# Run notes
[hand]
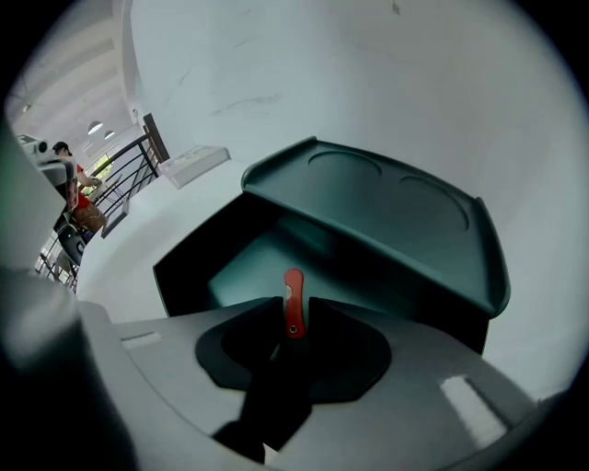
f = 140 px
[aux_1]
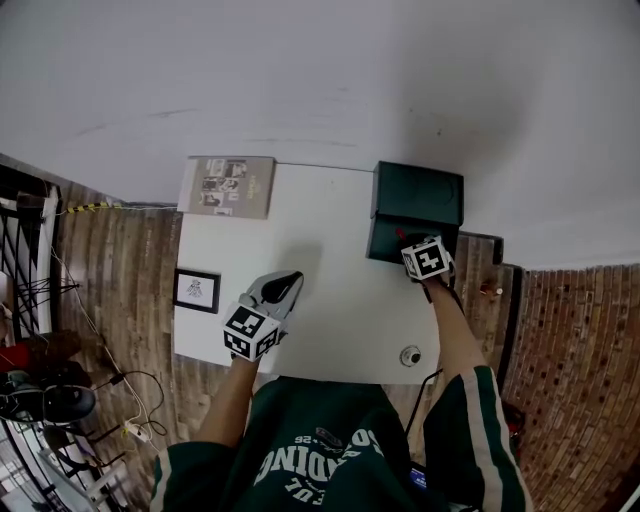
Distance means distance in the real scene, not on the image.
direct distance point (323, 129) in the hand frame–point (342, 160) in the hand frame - 7 centimeters.
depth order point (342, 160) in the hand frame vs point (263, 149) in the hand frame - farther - Point (263, 149) in the hand frame.
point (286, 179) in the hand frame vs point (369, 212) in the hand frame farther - Point (286, 179) in the hand frame.
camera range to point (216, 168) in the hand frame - 33 centimeters.
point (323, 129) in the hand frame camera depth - 17 centimeters.
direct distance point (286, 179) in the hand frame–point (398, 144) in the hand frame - 14 centimeters.
